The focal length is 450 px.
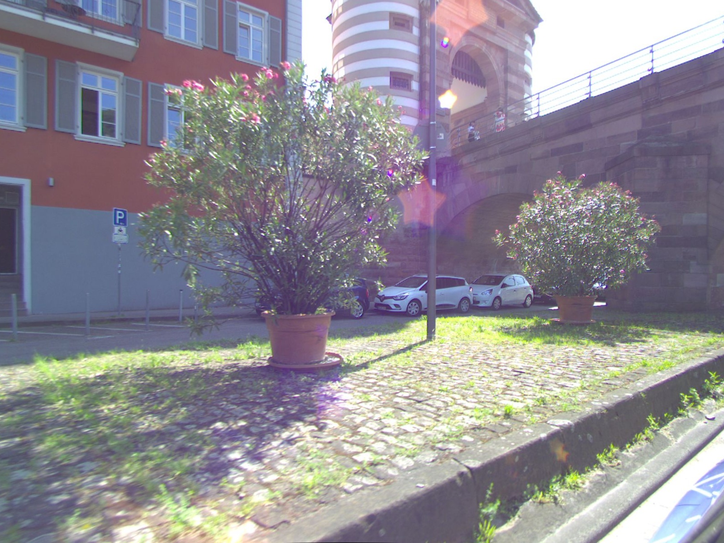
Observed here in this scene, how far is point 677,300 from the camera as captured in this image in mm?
12799

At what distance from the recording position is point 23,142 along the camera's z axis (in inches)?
505

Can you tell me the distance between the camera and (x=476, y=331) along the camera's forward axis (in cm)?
809

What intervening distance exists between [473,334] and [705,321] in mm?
5812

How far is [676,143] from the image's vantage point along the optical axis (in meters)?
12.8

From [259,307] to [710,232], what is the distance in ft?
44.1

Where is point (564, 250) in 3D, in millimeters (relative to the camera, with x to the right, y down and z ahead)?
(3947, -400, 8943)

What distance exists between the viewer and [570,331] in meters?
7.90

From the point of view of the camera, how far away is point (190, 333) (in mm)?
10844

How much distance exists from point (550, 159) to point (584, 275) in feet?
28.9

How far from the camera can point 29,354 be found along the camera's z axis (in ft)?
26.3

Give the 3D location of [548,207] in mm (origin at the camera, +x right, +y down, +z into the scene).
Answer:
(3748, -1246, 9177)

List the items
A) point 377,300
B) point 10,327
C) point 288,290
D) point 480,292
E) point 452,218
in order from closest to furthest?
point 288,290 → point 10,327 → point 377,300 → point 480,292 → point 452,218

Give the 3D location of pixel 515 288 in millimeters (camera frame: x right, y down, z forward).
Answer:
(6541, 689, 19480)

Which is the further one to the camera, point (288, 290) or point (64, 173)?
point (64, 173)

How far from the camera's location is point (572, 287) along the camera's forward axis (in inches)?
353

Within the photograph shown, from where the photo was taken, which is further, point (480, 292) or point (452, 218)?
point (452, 218)

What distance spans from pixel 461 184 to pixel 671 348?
14.1 meters

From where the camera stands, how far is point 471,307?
1958cm

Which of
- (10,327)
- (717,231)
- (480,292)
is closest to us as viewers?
(10,327)

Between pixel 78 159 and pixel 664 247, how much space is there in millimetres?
17483

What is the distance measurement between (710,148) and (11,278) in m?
20.5

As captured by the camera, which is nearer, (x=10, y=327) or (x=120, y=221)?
(x=10, y=327)
